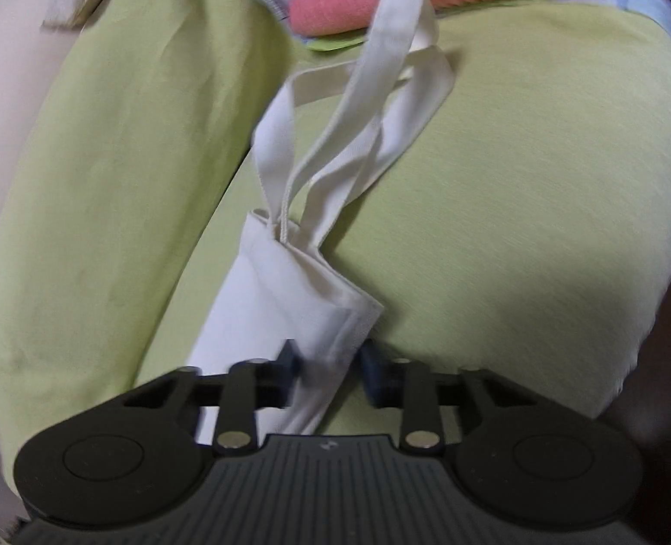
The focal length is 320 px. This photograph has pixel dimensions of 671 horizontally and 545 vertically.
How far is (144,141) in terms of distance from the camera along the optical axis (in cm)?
42.8

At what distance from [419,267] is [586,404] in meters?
0.113

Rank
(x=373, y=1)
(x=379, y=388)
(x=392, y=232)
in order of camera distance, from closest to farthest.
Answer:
(x=379, y=388), (x=392, y=232), (x=373, y=1)

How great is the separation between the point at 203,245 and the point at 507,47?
19.36 inches

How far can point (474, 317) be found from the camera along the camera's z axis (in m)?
0.140

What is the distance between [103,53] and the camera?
341 millimetres

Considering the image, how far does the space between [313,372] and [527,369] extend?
9.5 centimetres

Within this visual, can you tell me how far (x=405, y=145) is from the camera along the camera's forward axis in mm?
198

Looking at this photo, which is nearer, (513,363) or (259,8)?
(513,363)

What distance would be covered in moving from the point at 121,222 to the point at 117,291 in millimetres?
132

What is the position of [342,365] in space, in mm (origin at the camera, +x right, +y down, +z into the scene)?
(3, 42, 139)

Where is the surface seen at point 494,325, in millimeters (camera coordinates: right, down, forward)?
(72, 24, 132)

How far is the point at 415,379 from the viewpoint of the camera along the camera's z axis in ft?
0.278

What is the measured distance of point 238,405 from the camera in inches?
2.71

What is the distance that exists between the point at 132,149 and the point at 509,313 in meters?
0.554

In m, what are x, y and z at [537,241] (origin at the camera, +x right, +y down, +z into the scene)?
(0.095, -0.015, 0.129)

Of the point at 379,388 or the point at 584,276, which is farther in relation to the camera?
the point at 584,276

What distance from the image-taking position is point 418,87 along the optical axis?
0.192 metres

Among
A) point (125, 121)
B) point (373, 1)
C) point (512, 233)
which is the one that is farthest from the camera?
point (125, 121)

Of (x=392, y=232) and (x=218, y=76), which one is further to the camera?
(x=218, y=76)

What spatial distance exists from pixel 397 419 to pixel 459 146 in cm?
15.8

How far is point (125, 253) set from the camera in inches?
18.75

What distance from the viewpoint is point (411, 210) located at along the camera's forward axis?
0.191 meters
